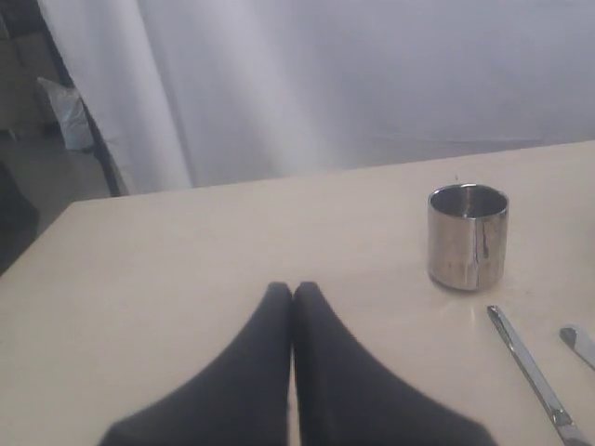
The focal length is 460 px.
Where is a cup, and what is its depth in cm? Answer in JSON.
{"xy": [466, 220], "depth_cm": 37.2}
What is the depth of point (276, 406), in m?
0.062
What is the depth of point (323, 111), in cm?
89.2
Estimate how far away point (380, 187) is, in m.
0.651
